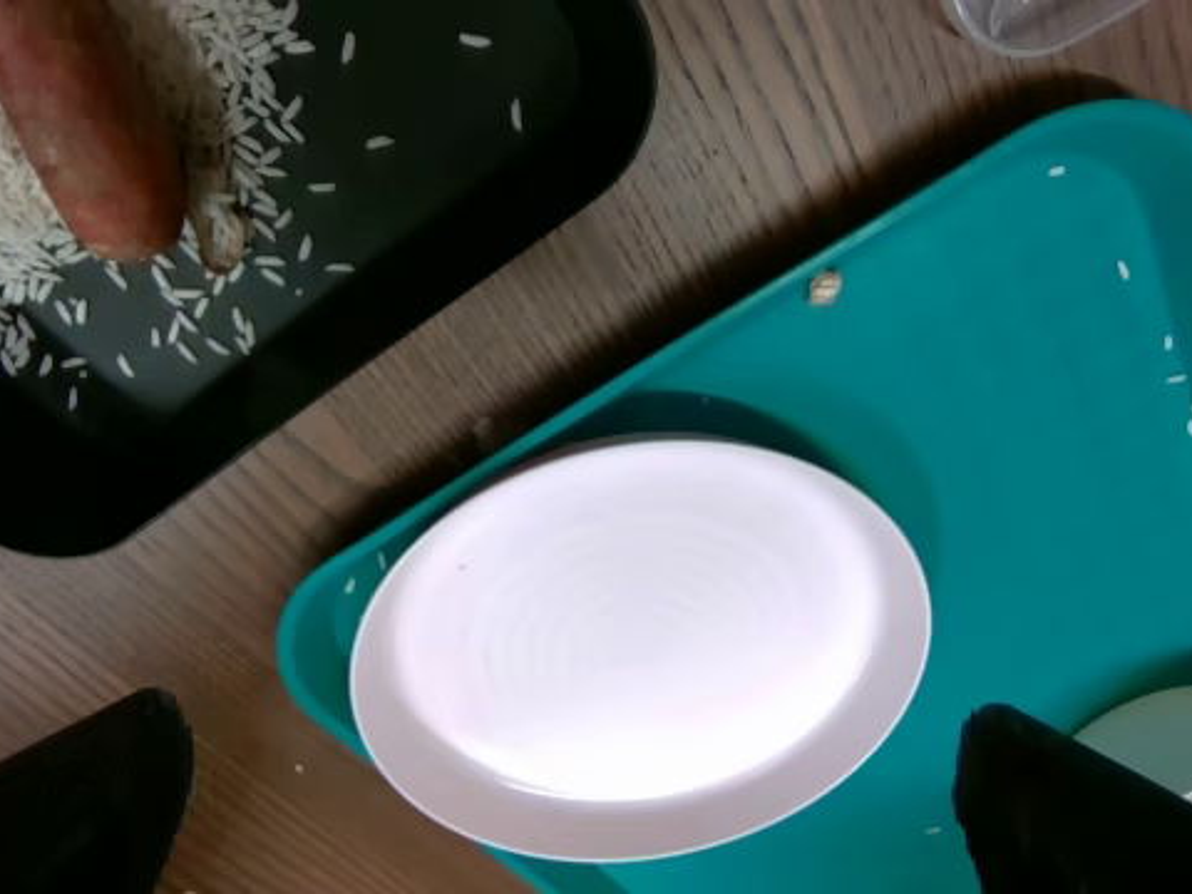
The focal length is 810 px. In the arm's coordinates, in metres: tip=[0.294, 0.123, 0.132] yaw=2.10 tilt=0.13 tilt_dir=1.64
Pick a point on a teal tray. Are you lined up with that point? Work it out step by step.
Teal tray: pixel (967, 386)
Spot straight below the gripper: (511, 316)
Gap right in the picture ≈ 0.135 m
Gap up in the picture ≈ -0.025 m
Picture right, in the arm's axes = (cos(yaw), sin(yaw)) = (cos(2.10), sin(2.10)) = (-0.505, 0.863)
Picture up, in the arm's axes = (-sin(yaw), cos(yaw)) = (-0.863, -0.505)
Move = gap right · picture right + gap up · picture up = 0.135 · (-0.505, 0.863) + (-0.025) · (-0.863, -0.505) = (-0.047, 0.129) m
New position = tip + move = (0.294, 0.123) + (-0.047, 0.129) = (0.247, 0.252) m
Length of the move = √((-0.047)² + 0.129²) = 0.137 m
Lined up (within 0.02 m)? 0.137 ≥ 0.02, so no
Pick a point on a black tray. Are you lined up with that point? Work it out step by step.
Black tray: pixel (45, 475)
Spot straight below the gripper: (511, 316)
Gap right in the picture ≈ -0.122 m
Gap up in the picture ≈ -0.032 m
Picture right, in the arm's axes = (cos(yaw), sin(yaw)) = (cos(2.10), sin(2.10)) = (-0.505, 0.863)
Picture up, in the arm's axes = (-sin(yaw), cos(yaw)) = (-0.863, -0.505)
Move = gap right · picture right + gap up · picture up = -0.122 · (-0.505, 0.863) + (-0.032) · (-0.863, -0.505) = (0.089, -0.089) m
New position = tip + move = (0.294, 0.123) + (0.089, -0.089) = (0.383, 0.034) m
Length of the move = √(0.089² + (-0.089)²) = 0.126 m
Lined up (within 0.02 m)? 0.126 ≥ 0.02, so no
